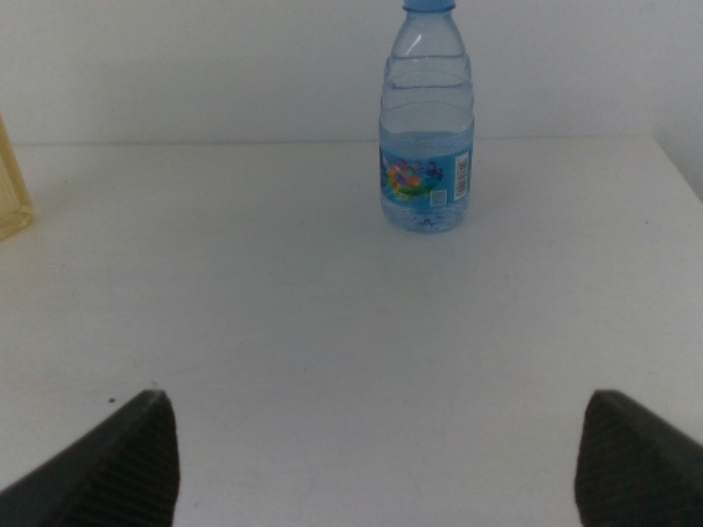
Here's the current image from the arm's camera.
I want the one farther from the camera, the point at (117,363) or the point at (50,79).
A) the point at (50,79) B) the point at (117,363)

A) the point at (50,79)

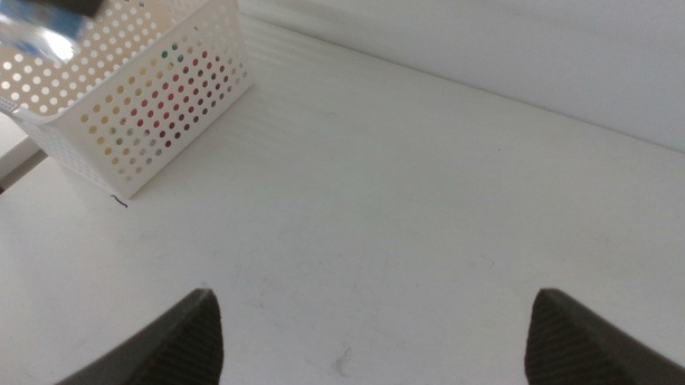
I want the one farther from the camera, the dustbin near (146,115) or the point at (260,374).
A) the dustbin near (146,115) B) the point at (260,374)

A) the dustbin near (146,115)

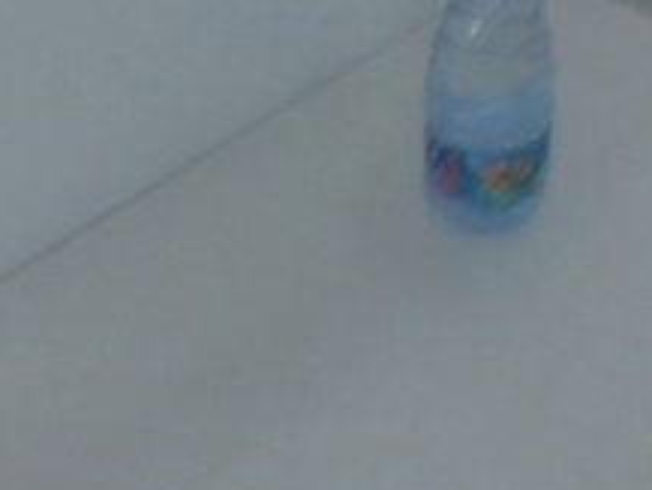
I want the one farther from the camera, the point at (440,232) or the point at (443,473).
A) the point at (440,232) B) the point at (443,473)

A) the point at (440,232)

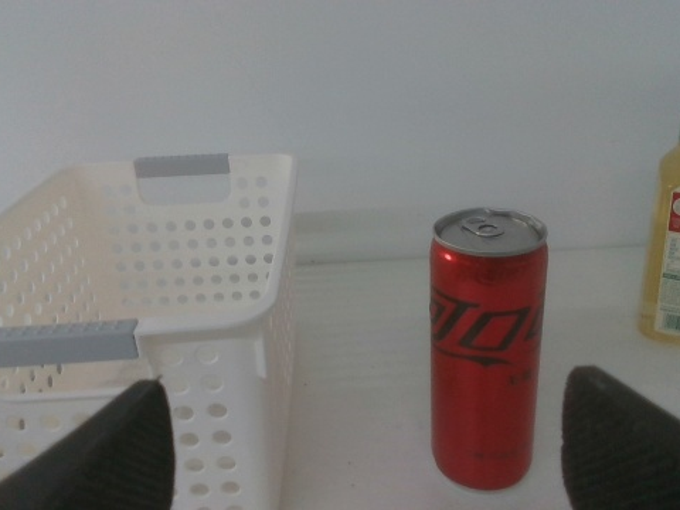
I want the one farther from the camera, the basket wall near (221,340) or the point at (26,38).
A) the basket wall near (221,340) B) the point at (26,38)

B) the point at (26,38)

